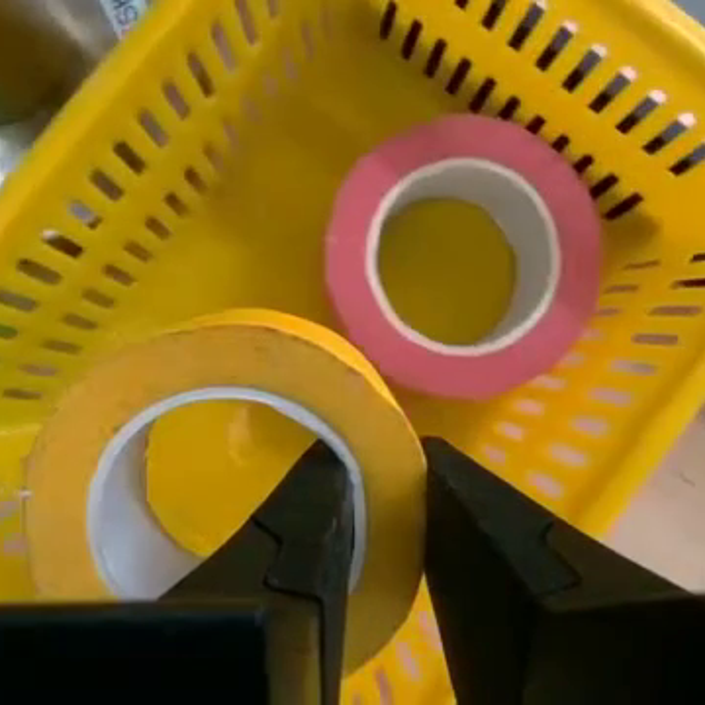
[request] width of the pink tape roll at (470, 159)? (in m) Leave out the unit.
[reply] 0.06
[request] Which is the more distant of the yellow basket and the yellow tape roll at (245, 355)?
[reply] yellow basket
